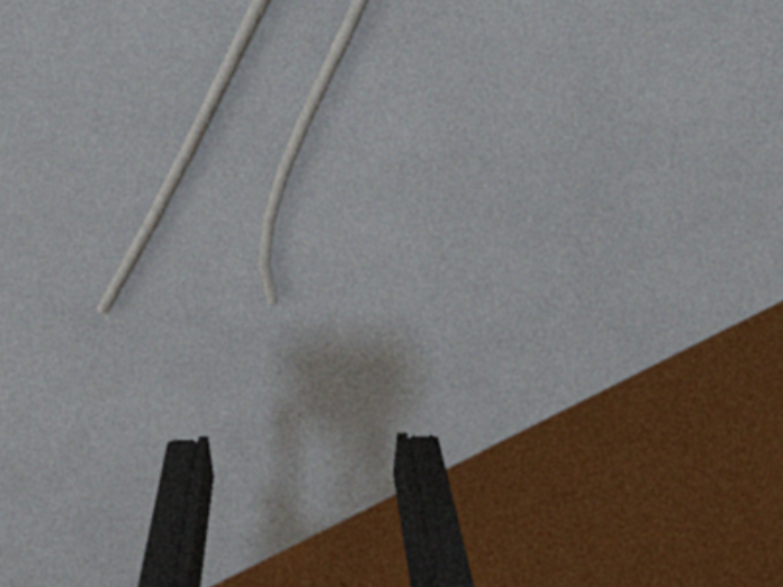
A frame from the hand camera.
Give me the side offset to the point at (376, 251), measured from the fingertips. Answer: Right 33 millimetres.
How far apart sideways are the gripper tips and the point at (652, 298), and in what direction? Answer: Right 157 millimetres.
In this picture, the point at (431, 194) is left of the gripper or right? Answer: Right.
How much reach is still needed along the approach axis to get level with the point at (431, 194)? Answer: About 148 millimetres.
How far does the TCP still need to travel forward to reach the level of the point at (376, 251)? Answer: About 147 millimetres.
